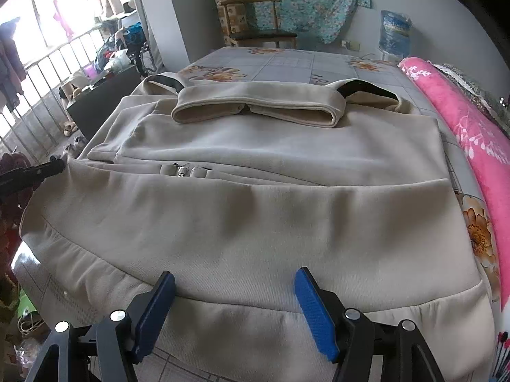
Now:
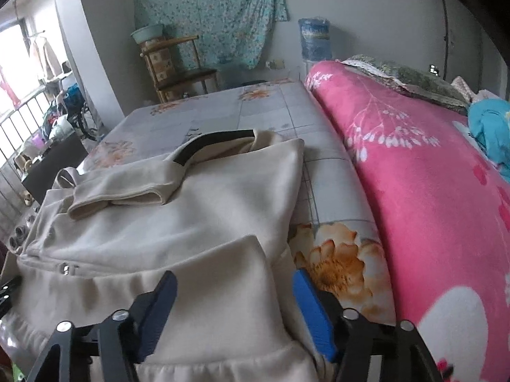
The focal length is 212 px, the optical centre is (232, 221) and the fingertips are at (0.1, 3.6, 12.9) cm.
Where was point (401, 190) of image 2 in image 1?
[502, 192]
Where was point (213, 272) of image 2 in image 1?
[428, 204]
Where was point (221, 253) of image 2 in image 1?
[436, 188]
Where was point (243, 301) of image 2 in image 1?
[452, 238]
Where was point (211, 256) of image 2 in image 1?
[430, 188]
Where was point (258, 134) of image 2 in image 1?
[401, 100]
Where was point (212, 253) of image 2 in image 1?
[429, 186]
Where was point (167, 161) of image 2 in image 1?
[330, 88]
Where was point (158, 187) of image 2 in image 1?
[329, 107]
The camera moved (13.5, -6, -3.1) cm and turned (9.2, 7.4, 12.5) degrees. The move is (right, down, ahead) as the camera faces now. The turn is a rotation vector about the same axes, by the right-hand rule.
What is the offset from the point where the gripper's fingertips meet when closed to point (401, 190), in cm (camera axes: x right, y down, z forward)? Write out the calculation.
Same point in image 1: (502, 192)
Lens distortion: too large to triangulate
Depth ≈ 17.3 cm
Right of the camera ≈ 18.2 cm
Down from the camera ≈ -3.4 cm
From the fingertips = (right, down, depth) - fingertips = (18.2, -3.4, 17.3) - (0.1, 3.6, 12.9) = (18.1, -7.0, 4.4) cm
Between the fingers? no
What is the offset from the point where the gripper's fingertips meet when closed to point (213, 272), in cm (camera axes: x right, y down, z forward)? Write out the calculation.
Same point in image 1: (428, 204)
Lens distortion: too large to triangulate
Depth ≈ 15.4 cm
Right of the camera = (x - centre x) * depth / focal length = (213 - 232) * 15.4 / 212 = -1.4 cm
Down from the camera = (y - centre y) * depth / focal length = (272 - 221) * 15.4 / 212 = 3.7 cm
From the fingertips = (right, down, depth) - fingertips = (-1.4, 3.7, 15.4) - (0.1, 3.6, 12.9) = (-1.5, 0.1, 2.5) cm
Between the fingers? no
